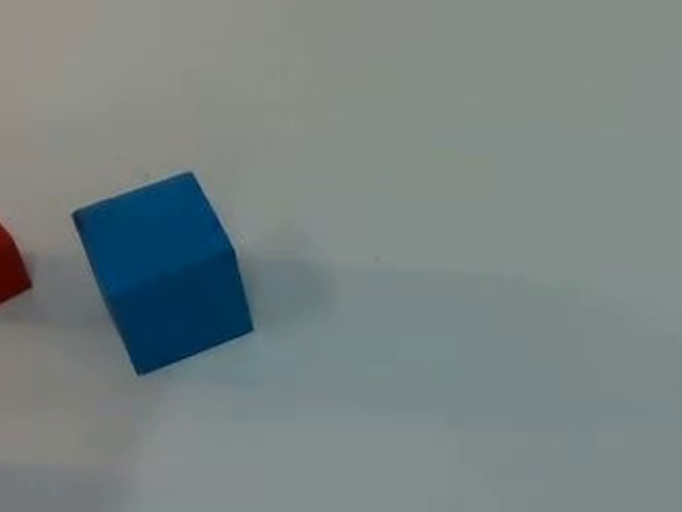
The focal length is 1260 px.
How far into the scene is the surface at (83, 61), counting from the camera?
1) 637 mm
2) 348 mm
1)
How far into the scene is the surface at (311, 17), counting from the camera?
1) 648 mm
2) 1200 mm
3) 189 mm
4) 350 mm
1)
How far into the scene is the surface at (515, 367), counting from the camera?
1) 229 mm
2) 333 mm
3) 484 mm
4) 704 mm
3)
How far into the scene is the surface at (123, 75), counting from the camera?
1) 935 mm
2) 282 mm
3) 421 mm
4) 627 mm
4)
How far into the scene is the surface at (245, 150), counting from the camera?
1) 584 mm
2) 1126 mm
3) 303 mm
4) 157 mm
1)
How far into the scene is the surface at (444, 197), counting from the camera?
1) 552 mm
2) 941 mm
1)
